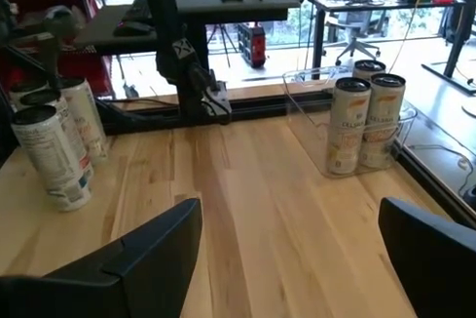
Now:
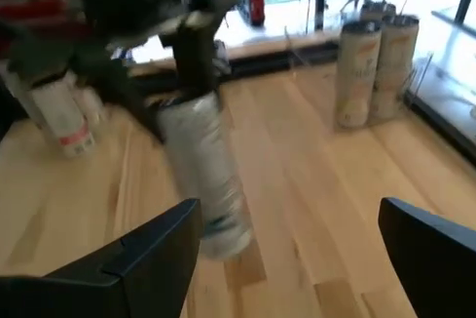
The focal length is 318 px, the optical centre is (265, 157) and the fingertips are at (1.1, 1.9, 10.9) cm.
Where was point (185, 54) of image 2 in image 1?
[188, 92]
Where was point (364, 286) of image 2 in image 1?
out of view
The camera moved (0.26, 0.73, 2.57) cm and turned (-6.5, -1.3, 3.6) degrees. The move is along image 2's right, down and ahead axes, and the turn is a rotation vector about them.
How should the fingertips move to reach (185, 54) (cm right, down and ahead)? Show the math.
In image 1: (188, 92)
Lens distortion: small
With the camera's turn undone = (188, 92) rotated by (6.5, 1.3, -3.6) degrees = (188, 59)
Disparity in y = 59 − 54 = 5 px, too small to triangulate
Depth by eye ≈ 26.6 cm
Right of the camera = (x − centre x) × depth ÷ focal length = (185 − 265) × 26.6 ÷ 318 = -6.7 cm
Down from the camera = (y − centre y) × depth ÷ focal length = (54 − 157) × 26.6 ÷ 318 = -8.6 cm
From the fingertips = (right, down, depth) − fingertips = (-6.7, -8.6, 26.6) − (1.1, 1.9, 10.9) = (-7.8, -10.5, 15.7) cm
Between the fingers? no
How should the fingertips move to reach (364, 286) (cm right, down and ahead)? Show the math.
In image 1: out of view, so can't triangulate
Depth by eye ≈ 33.2 cm
Right of the camera = (x − centre x) × depth ÷ focal length = (364 − 265) × 33.2 ÷ 318 = 10.3 cm
Down from the camera = (y − centre y) × depth ÷ focal length = (286 − 157) × 33.2 ÷ 318 = 13.5 cm
From the fingertips = (right, down, depth) − fingertips = (10.3, 13.5, 33.2) − (1.1, 1.9, 10.9) = (9.2, 11.6, 22.3) cm
Between the fingers? no
